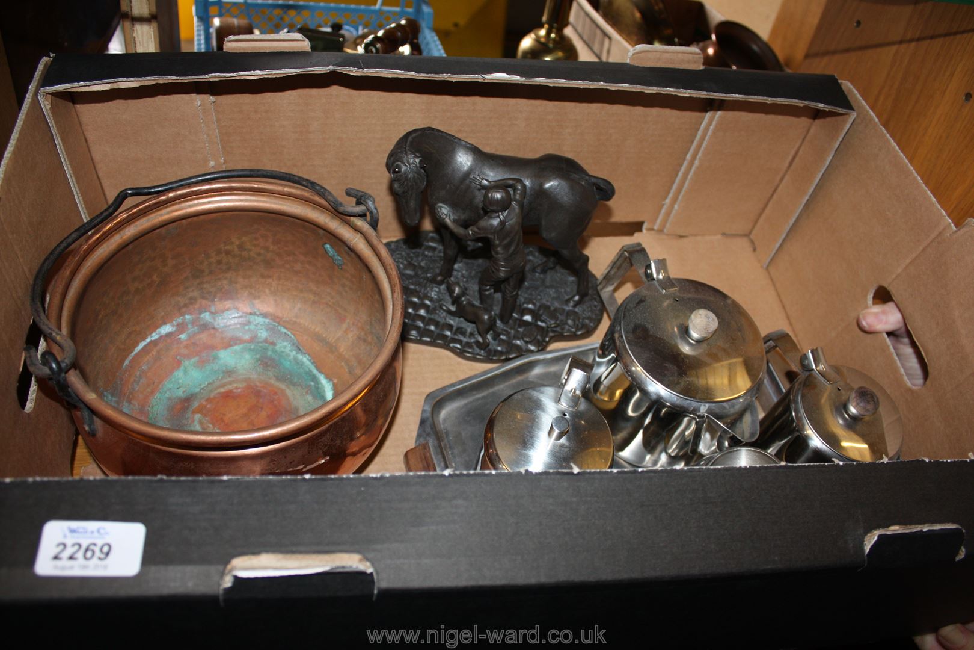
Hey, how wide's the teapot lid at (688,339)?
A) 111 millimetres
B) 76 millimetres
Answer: A
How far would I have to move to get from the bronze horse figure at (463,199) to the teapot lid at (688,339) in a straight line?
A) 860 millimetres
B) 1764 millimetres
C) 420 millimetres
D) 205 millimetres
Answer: D
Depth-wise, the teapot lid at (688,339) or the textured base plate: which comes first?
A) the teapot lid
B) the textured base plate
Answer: A
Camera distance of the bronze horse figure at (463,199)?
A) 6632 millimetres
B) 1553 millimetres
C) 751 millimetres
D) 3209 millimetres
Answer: C
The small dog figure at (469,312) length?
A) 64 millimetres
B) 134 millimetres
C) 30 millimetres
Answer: A
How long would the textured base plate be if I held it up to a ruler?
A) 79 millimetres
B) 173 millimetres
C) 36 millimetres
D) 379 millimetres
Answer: B
